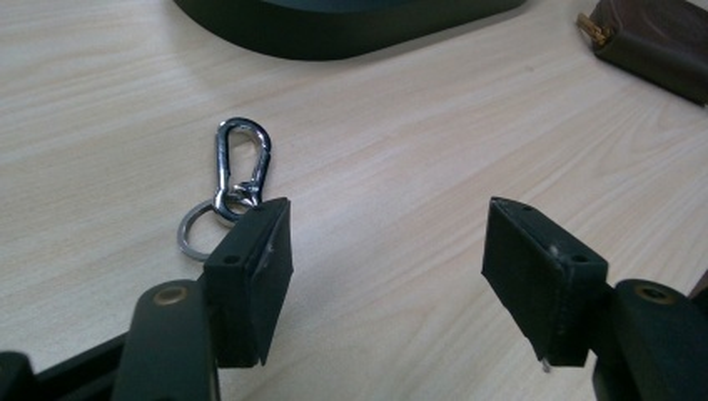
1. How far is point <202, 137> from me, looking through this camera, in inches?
6.1 in
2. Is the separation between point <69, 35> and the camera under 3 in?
nope
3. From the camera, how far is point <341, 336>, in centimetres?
13.2 cm
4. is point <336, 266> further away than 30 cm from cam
nope
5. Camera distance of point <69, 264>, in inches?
4.8 in
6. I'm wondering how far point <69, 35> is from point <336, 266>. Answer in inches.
6.2 in
